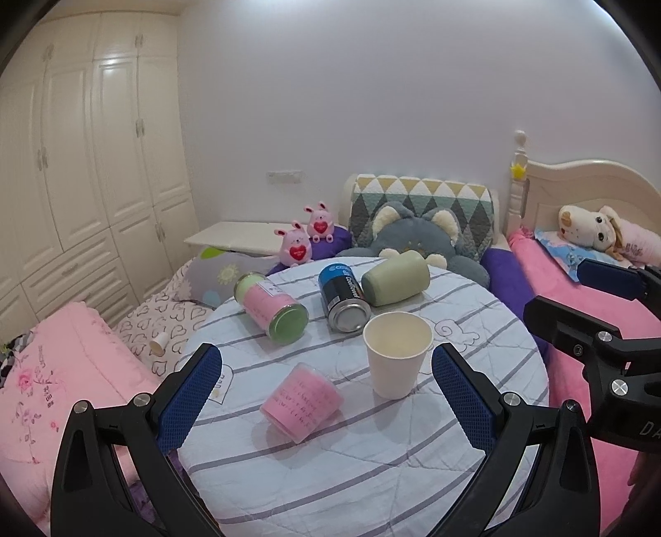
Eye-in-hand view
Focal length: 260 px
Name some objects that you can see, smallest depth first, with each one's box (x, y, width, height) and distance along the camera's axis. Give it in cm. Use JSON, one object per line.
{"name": "pink cup", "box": [260, 363, 84, 81], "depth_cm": 22.2}
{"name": "white paper cup", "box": [363, 311, 70, 88], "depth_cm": 27.9}
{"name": "blue and black can", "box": [319, 263, 52, 70], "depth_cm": 35.3}
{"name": "light green cup", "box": [361, 250, 69, 57], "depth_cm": 40.5}
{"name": "pink rabbit toy", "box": [274, 221, 38, 45], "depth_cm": 83.9}
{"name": "white paper cup", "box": [149, 332, 21, 25], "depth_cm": 88.0}
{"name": "triangle pattern cushion", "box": [349, 174, 145, 87], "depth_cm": 94.6}
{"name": "gray plush toy", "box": [338, 202, 152, 86], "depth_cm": 97.7}
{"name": "pink rabbit toy", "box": [304, 202, 30, 41], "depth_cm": 103.4}
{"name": "gray pillow", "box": [174, 247, 105, 62], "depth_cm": 118.5}

